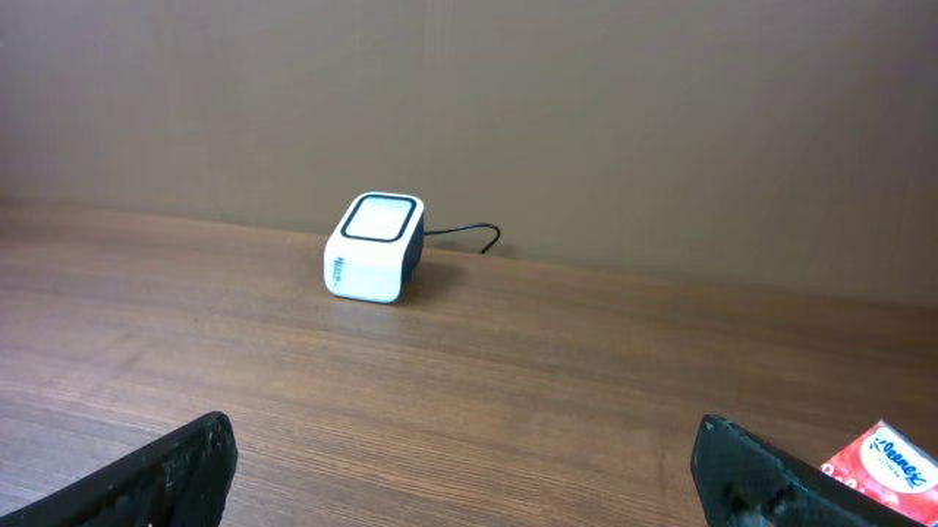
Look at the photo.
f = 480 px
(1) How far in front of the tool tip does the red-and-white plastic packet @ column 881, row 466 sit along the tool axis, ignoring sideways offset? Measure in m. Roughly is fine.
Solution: 0.11 m
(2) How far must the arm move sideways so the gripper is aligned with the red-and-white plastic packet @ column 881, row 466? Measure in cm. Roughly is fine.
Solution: 22 cm to the right
